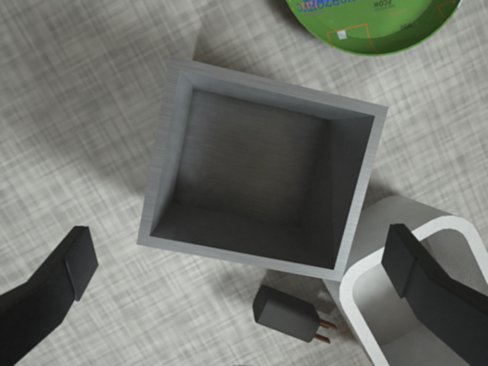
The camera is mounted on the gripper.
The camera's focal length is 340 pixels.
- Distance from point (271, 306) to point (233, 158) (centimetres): 11
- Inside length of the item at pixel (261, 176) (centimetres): 10
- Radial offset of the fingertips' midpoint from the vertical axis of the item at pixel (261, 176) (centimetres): 2
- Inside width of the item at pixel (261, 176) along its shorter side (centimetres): 9
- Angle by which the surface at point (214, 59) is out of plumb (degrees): 90
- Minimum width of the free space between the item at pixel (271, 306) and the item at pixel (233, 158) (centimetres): 5
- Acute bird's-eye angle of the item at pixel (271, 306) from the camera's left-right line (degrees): 24
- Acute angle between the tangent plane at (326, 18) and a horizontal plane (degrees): 0
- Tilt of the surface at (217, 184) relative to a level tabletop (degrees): 0
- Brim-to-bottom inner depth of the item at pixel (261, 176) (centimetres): 8
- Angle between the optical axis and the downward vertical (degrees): 10
